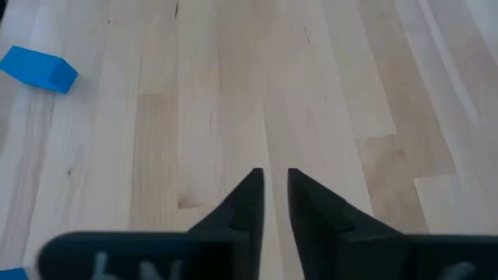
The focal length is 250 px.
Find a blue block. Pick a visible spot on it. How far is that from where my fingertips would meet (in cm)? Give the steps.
Where the fingertips would meet: pixel (272, 181), depth ≈ 10.9 cm
Blue block: pixel (39, 69), depth ≈ 26.6 cm
Forward = object depth - fingertip depth = 26.6 - 10.9 = 15.7 cm
Right of the fingertips ≈ -23.7 cm
Down from the fingertips ≈ -9.4 cm
Total distance = √(forward² + right² + down²) = √(15.7² + (-23.7)² + (-9.4)²) = 29.9 cm
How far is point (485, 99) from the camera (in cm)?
27.8
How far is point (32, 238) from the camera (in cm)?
23.1
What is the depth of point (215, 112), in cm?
27.6
